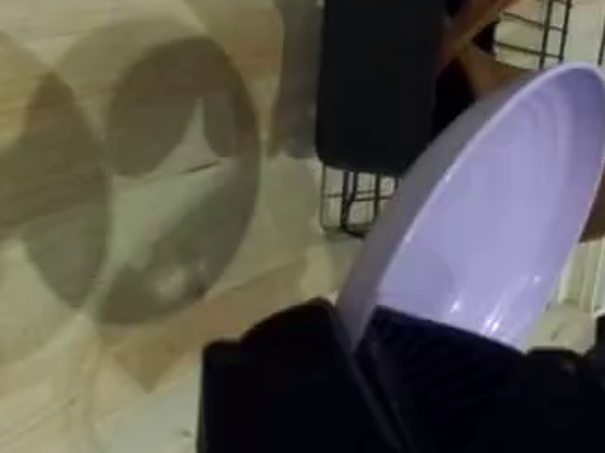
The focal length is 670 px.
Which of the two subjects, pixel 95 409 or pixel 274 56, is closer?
pixel 95 409

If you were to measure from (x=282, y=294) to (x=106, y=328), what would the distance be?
161 mm

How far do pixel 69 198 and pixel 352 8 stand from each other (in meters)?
0.216

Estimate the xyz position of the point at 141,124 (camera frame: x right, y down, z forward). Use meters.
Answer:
(-0.097, -0.062, 0.399)

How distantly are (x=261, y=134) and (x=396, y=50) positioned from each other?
11.1 cm

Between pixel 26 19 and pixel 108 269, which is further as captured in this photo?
pixel 108 269

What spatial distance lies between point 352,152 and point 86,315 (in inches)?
8.01

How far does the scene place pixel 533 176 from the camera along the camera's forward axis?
238 mm

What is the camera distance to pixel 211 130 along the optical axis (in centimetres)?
44.3

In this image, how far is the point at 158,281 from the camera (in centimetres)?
42.6

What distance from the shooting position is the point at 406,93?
41.4cm

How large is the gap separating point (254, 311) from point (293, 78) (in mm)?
172

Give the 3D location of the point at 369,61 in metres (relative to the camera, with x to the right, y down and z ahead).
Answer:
(0.039, -0.101, 0.435)

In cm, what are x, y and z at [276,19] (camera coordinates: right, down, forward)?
(-1.9, -14.3, 47.6)

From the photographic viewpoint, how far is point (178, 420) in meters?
0.459

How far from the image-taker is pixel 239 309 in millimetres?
489

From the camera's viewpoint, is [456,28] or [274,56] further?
[274,56]

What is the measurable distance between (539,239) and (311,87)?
0.965ft

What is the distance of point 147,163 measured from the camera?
40.6cm

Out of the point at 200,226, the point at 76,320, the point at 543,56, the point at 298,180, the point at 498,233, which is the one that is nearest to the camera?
the point at 498,233

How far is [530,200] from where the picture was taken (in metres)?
0.242

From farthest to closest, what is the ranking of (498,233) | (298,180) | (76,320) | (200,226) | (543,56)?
1. (543,56)
2. (298,180)
3. (200,226)
4. (76,320)
5. (498,233)

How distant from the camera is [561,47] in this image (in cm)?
83.4
